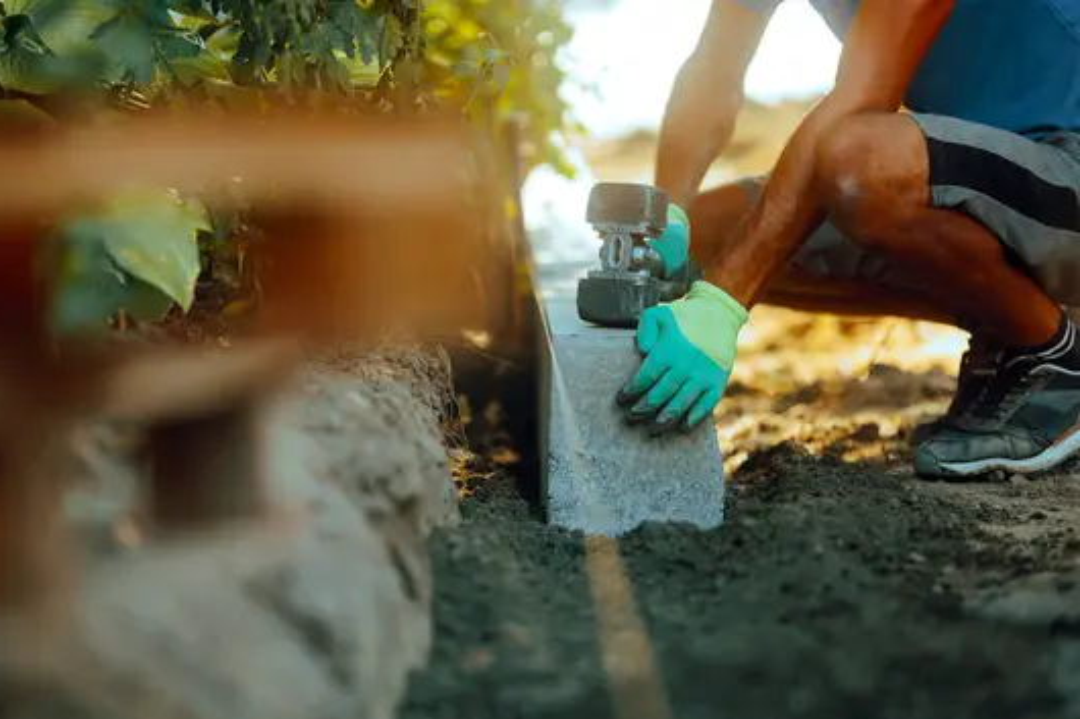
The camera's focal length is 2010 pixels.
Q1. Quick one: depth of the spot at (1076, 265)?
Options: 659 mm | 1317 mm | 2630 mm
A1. 2630 mm

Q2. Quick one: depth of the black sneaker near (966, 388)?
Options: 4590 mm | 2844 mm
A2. 2844 mm

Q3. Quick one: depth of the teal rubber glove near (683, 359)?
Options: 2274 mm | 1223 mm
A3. 2274 mm

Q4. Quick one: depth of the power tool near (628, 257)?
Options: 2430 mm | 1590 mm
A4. 2430 mm

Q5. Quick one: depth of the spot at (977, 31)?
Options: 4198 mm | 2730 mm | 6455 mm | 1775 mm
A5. 2730 mm

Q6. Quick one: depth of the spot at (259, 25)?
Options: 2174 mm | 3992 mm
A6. 2174 mm

